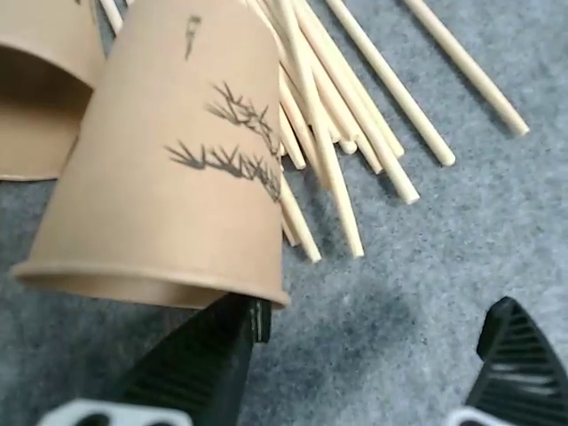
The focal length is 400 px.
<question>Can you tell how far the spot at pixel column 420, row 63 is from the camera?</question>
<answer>That's 6.8 in.</answer>
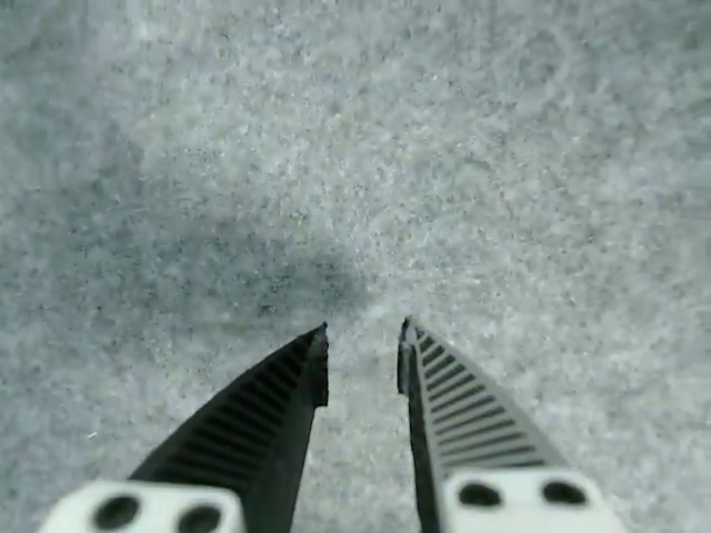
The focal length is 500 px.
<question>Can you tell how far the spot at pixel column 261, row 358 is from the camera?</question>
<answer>That's 6.0 in.</answer>
